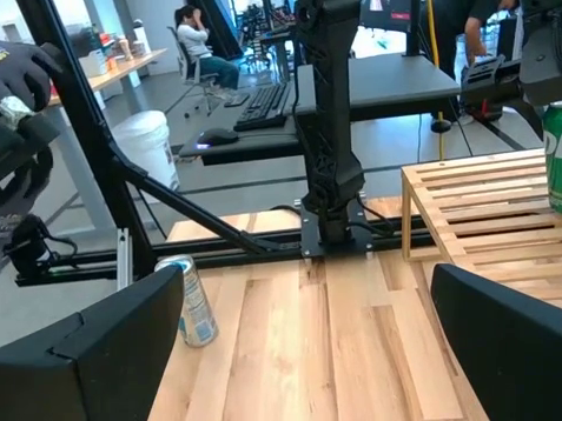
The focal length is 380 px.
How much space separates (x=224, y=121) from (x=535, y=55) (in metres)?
0.992

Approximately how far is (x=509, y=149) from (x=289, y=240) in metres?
2.606

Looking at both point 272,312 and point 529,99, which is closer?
point 529,99

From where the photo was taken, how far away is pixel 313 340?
0.529 meters

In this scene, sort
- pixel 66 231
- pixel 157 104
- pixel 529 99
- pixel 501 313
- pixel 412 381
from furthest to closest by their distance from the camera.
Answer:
pixel 157 104
pixel 66 231
pixel 412 381
pixel 529 99
pixel 501 313

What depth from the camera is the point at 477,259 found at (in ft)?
1.231

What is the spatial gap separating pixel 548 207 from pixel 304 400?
358 mm

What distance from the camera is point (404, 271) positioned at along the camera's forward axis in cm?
61.9

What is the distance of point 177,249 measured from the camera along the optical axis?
75.0 centimetres

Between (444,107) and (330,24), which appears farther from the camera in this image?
(444,107)

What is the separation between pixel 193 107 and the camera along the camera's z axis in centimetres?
433.5

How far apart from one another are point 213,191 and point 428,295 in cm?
243.3

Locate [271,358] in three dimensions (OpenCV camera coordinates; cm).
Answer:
(-1.3, 20.1, 51.5)

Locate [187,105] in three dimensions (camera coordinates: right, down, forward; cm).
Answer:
(-109.0, -123.1, 443.5)

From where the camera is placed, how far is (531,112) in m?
0.384

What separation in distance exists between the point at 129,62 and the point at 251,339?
275.0cm

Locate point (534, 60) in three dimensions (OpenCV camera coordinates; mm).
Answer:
(210, -125, 317)

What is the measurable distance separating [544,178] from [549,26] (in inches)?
8.94

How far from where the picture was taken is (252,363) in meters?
0.510

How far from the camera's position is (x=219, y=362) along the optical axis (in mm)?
520

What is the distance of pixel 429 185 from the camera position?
0.513 m

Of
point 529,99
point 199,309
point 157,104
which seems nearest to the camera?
point 529,99

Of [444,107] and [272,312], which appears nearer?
[272,312]
